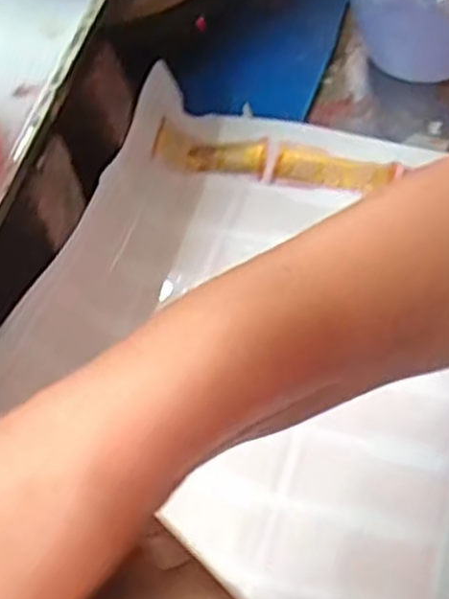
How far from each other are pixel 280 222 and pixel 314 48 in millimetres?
182

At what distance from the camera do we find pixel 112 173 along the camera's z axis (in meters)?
0.55

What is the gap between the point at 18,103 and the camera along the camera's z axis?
1.576ft

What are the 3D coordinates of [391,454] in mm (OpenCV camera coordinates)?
(102, 95, 443)

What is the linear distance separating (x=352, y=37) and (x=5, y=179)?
347 millimetres

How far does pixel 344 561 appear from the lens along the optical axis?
1.375 ft

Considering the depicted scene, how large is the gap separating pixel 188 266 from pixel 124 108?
0.379ft

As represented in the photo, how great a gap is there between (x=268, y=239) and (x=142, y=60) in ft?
0.55

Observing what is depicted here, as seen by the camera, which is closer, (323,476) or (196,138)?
(323,476)

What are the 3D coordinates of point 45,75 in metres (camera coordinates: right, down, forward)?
(-0.103, -0.132, 0.483)

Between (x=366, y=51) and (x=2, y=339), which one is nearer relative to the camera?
(x=2, y=339)

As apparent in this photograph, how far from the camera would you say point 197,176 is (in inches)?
23.76

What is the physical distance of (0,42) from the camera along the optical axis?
0.51 meters

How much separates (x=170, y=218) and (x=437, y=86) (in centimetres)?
24.5

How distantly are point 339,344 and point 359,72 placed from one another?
1.482ft

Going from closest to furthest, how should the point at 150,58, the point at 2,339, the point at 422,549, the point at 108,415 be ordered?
the point at 108,415 → the point at 422,549 → the point at 2,339 → the point at 150,58

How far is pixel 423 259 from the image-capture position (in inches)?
10.20

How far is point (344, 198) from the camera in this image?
56.5 centimetres

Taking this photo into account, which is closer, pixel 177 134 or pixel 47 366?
pixel 47 366

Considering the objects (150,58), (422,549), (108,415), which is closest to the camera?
(108,415)

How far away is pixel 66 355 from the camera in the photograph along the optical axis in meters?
0.50

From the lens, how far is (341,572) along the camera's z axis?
41.6cm

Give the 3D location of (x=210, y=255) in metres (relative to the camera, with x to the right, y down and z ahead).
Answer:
(-0.008, -0.030, 0.541)
